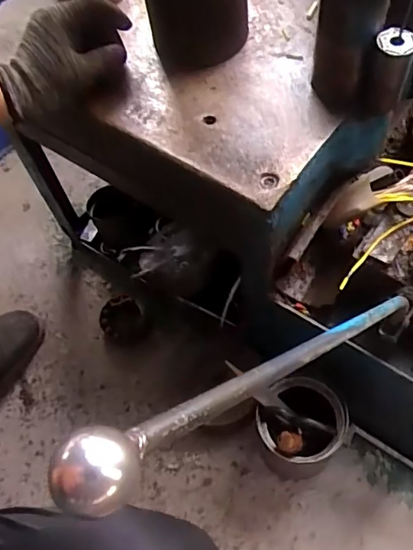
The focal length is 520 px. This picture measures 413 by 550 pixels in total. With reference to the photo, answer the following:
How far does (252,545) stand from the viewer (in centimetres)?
74.2

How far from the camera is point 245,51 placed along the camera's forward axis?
2.003 ft

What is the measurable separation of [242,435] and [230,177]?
460 millimetres

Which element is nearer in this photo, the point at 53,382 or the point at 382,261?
the point at 382,261

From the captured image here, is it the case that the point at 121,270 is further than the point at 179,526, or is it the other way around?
the point at 121,270

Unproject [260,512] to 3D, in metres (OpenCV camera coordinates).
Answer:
(0.083, 0.361, 0.766)

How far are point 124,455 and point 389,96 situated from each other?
1.582ft

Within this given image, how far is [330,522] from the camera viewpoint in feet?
2.449

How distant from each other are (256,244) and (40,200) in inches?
25.87

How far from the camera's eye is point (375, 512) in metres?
0.745

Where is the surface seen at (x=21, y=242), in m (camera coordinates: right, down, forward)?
(-0.359, -0.062, 1.048)

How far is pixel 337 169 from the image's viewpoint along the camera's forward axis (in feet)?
1.969

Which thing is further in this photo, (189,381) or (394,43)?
(189,381)

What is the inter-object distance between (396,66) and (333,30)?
0.075 meters

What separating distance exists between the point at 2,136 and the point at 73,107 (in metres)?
0.623

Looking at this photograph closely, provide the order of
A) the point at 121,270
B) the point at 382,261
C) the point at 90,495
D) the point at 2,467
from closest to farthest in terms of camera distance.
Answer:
the point at 90,495, the point at 382,261, the point at 2,467, the point at 121,270

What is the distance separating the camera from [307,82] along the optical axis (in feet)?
1.906

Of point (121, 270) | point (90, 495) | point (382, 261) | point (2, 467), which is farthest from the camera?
point (121, 270)

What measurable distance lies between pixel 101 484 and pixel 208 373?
680mm

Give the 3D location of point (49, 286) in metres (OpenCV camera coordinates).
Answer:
(-0.292, 0.023, 0.991)

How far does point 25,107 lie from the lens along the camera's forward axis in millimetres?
560

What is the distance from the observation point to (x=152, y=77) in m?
0.604

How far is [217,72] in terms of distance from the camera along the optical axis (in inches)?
23.14
